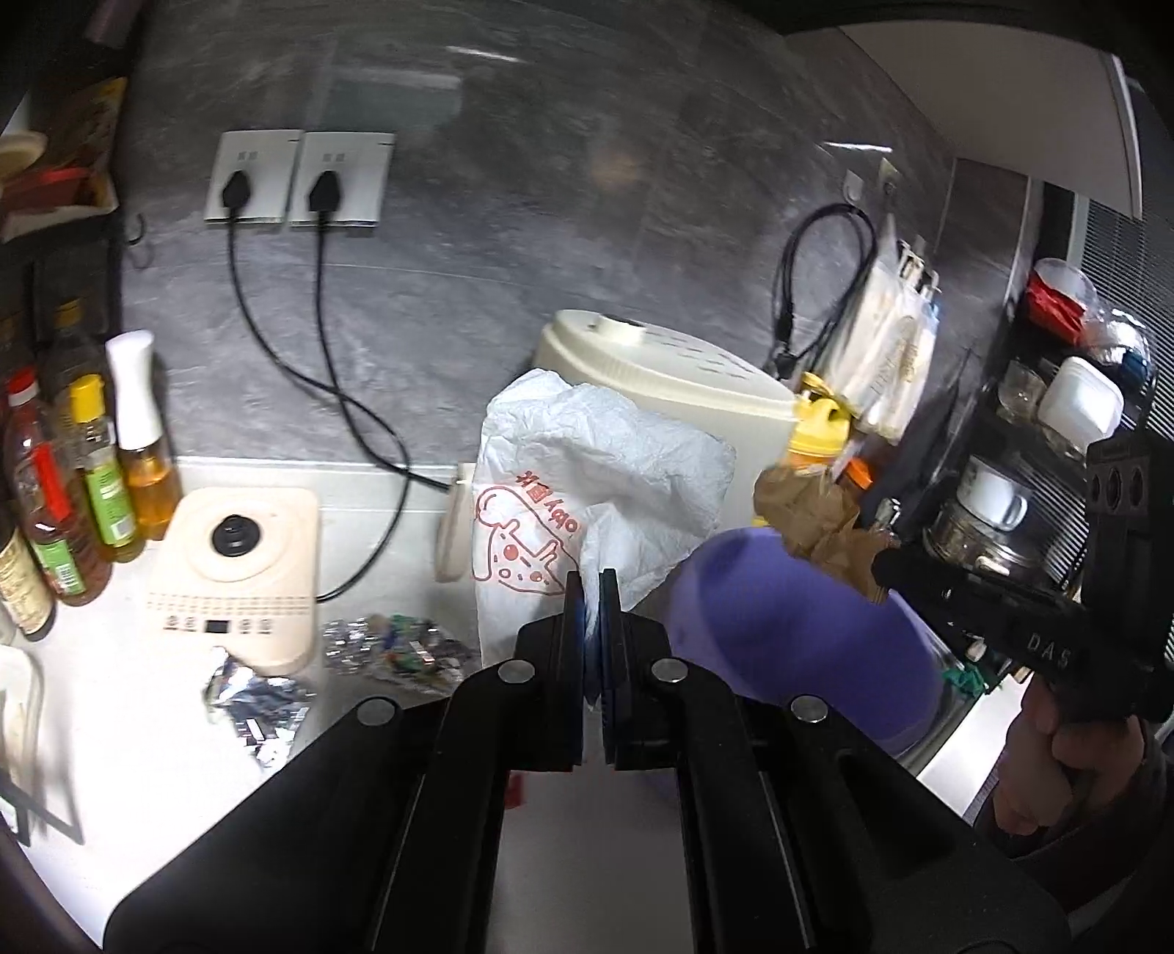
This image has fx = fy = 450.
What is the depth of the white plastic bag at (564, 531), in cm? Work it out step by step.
Physical size ≈ 6.6 cm
Endpoints: (473, 505), (677, 564)
Size in pixels = √((677 − 473)² + (564 − 505)²) = 212 px
Distance from the camera = focal length × physical size ÷ size in pixels = 450 × 6.6 ÷ 212 = 14.0 cm
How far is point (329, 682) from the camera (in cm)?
27.9
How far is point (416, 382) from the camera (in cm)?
43.2
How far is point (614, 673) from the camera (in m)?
0.078
